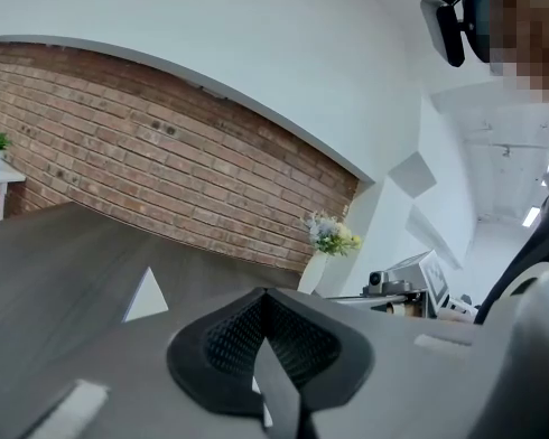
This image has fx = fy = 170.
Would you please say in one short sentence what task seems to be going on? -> A gripper seems to be held over a grey surface near a white triangular shape, but the exact task isn't clear.
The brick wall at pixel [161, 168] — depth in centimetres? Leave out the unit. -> 59.8
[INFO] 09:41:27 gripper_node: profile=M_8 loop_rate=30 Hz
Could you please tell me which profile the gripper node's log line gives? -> The profile is M_8.
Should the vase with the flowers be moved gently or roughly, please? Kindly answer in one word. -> Gently
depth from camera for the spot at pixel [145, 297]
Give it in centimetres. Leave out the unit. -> 19.6
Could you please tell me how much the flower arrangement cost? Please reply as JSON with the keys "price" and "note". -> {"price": null, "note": "The price can't be told from the photo."}
